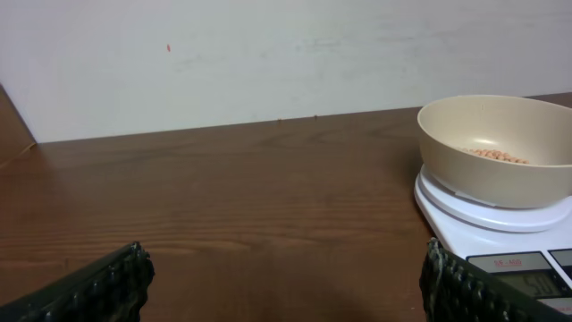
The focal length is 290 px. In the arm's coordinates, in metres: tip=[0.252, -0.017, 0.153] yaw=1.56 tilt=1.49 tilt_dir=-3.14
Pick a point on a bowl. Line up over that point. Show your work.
Bowl: at (521, 126)
Going straight down, the gripper lands: below the picture
Error right in the picture ≈ 0.268 m
Error up in the picture ≈ 0.252 m
Picture right, in the arm's axes = (cos(yaw), sin(yaw)) = (cos(1.56), sin(1.56)) = (0.011, 1.000)
Picture up, in the arm's axes = (-sin(yaw), cos(yaw)) = (-1.000, 0.011)
Move = error right * picture right + error up * picture up = 0.268 * (0.011, 1.000) + 0.252 * (-1.000, 0.011) = (-0.249, 0.271) m
Target = tip + move = (0.252, -0.017) + (-0.249, 0.271) = (0.003, 0.254) m
Distance to move = sqrt((-0.249)^2 + 0.271^2) = 0.368 m
Lined up already (within 0.02 m)? 0.368 >= 0.02, so no
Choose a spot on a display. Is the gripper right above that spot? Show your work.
Display: at (533, 283)
Going straight down, the gripper lands: below the picture
Error right in the picture ≈ 0.186 m
Error up in the picture ≈ 0.087 m
Picture right, in the arm's axes = (cos(yaw), sin(yaw)) = (cos(1.56), sin(1.56)) = (0.011, 1.000)
Picture up, in the arm's axes = (-sin(yaw), cos(yaw)) = (-1.000, 0.011)
Move = error right * picture right + error up * picture up = 0.186 * (0.011, 1.000) + 0.087 * (-1.000, 0.011) = (-0.085, 0.187) m
Target = tip + move = (0.252, -0.017) + (-0.085, 0.187) = (0.167, 0.170) m
Distance to move = sqrt((-0.085)^2 + 0.187^2) = 0.205 m
Lined up (within 0.02 m)? 0.205 >= 0.02, so no
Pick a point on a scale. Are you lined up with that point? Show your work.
Scale: at (513, 241)
Going straight down, the gripper lands: below the picture
Error right in the picture ≈ 0.194 m
Error up in the picture ≈ 0.126 m
Picture right, in the arm's axes = (cos(yaw), sin(yaw)) = (cos(1.56), sin(1.56)) = (0.011, 1.000)
Picture up, in the arm's axes = (-sin(yaw), cos(yaw)) = (-1.000, 0.011)
Move = error right * picture right + error up * picture up = 0.194 * (0.011, 1.000) + 0.126 * (-1.000, 0.011) = (-0.124, 0.195) m
Target = tip + move = (0.252, -0.017) + (-0.124, 0.195) = (0.128, 0.178) m
Distance to move = sqrt((-0.124)^2 + 0.195^2) = 0.231 m
Lined up (within 0.02 m)? 0.231 >= 0.02, so no
